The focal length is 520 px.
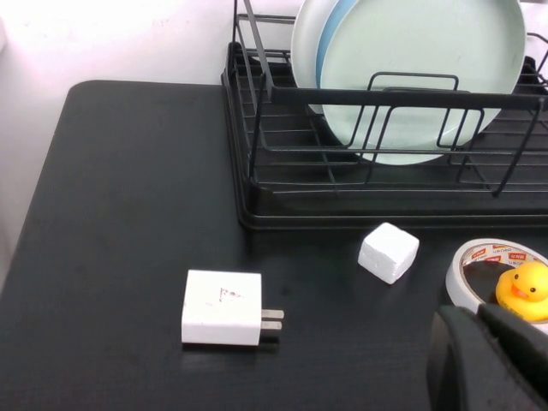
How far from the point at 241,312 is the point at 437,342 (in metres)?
0.243

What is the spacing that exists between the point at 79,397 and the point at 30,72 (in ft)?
1.532

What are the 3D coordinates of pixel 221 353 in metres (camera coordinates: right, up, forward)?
(-0.033, -0.094, 0.348)

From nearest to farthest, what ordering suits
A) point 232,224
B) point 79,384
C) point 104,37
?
point 79,384 < point 232,224 < point 104,37

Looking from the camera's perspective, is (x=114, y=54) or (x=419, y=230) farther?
(x=114, y=54)

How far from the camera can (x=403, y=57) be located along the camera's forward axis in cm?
48.4

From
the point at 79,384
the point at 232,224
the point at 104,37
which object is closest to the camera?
the point at 79,384

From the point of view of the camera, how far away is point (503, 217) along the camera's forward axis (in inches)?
18.89

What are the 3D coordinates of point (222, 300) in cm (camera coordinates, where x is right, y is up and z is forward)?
(-3.3, -5.9, 34.7)

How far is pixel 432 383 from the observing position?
0.111m

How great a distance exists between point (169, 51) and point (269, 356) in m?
0.437

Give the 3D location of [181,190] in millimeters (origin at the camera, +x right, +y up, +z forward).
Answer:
(-83, 21, 479)

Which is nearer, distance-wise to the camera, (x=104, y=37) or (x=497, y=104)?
(x=497, y=104)

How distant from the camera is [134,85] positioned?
0.625m

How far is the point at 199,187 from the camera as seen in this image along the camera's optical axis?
487 millimetres

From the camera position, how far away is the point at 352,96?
37.6cm

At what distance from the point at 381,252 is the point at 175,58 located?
1.283ft

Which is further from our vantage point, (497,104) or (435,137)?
(435,137)

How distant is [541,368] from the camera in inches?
3.38

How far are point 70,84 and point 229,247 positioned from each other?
14.44 inches

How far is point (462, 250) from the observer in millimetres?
429

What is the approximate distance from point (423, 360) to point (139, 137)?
1.152 ft

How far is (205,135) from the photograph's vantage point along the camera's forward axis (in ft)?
1.825
